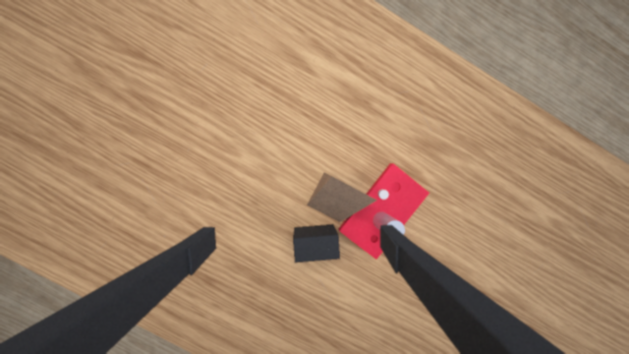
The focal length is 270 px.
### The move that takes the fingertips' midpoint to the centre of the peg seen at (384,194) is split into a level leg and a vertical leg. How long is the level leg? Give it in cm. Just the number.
12.0

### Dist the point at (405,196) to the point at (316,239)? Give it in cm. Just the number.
15.0

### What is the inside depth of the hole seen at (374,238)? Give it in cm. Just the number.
0.8

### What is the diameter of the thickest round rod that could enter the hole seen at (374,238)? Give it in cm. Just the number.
1.2

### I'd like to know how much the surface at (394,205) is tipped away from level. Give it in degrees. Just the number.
0

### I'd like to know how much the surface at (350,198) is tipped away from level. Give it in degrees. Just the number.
63

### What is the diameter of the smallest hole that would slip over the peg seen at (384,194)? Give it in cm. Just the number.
1.3

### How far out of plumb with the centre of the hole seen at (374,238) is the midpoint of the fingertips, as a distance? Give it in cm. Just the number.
13.3

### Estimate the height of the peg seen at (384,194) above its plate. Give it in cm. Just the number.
0.9

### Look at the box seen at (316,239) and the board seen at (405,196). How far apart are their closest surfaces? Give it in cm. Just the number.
0.6

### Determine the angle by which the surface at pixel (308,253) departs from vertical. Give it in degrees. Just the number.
90

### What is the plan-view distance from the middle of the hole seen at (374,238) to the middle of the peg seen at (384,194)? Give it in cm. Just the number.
6.8

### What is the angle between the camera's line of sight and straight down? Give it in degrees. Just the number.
4

